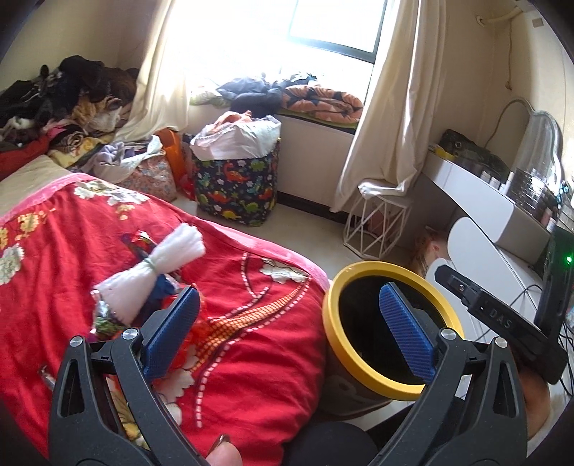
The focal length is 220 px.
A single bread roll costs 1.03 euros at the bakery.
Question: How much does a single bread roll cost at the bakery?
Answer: 1.03 euros

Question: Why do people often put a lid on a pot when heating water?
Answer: A lid keeps the heat in, so the water boils sooner.

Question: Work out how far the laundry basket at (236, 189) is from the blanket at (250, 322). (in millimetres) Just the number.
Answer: 995

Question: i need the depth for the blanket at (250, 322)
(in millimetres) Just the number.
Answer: 252

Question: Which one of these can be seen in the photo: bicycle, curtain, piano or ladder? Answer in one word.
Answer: Curtain

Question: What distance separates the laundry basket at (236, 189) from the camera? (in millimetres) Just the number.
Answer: 1165

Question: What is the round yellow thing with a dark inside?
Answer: It looks like an open tub or basket.

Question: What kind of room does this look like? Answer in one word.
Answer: Bedroom

